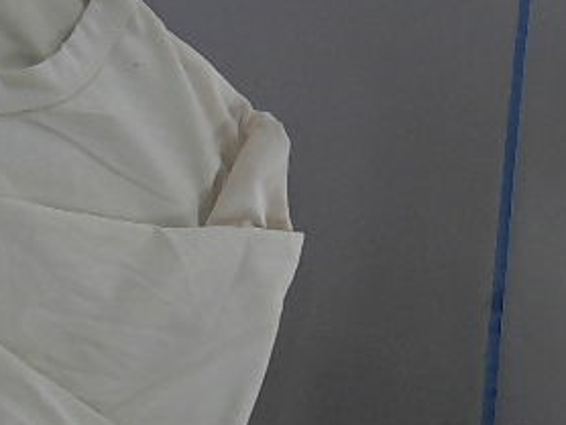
What's the camera's distance to the spot at pixel (x=302, y=304)?
Answer: 47.4 cm
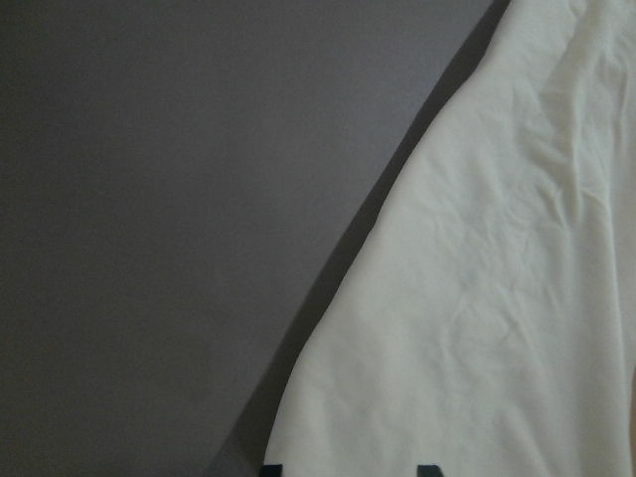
What's the camera's distance to the spot at pixel (x=110, y=283)?
Answer: 17.5 cm
